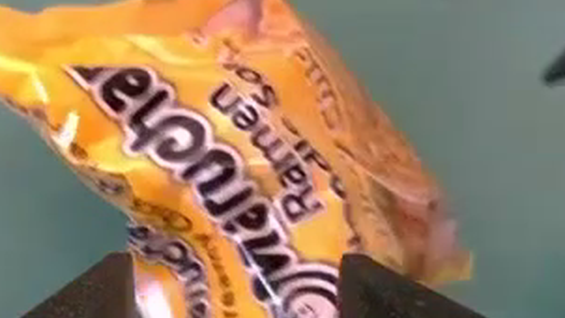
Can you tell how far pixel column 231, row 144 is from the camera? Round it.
5 inches
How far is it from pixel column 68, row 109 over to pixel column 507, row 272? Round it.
7 inches
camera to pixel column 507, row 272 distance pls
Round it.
9 inches
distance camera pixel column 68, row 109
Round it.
5 inches
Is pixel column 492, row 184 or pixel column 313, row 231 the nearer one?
pixel column 313, row 231
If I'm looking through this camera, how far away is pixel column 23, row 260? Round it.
7 inches
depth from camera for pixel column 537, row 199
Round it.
10 inches
